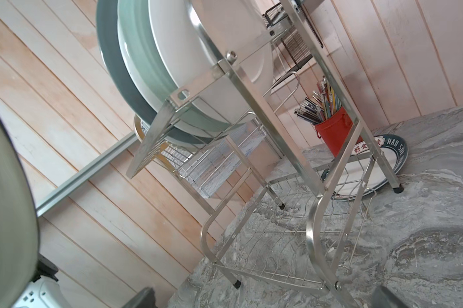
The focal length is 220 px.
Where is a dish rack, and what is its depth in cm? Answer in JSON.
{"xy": [289, 244], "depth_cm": 49.4}
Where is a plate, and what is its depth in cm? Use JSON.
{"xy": [391, 142], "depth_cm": 48.8}
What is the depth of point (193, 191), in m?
0.484
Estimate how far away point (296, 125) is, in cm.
86.2
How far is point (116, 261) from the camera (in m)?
0.701
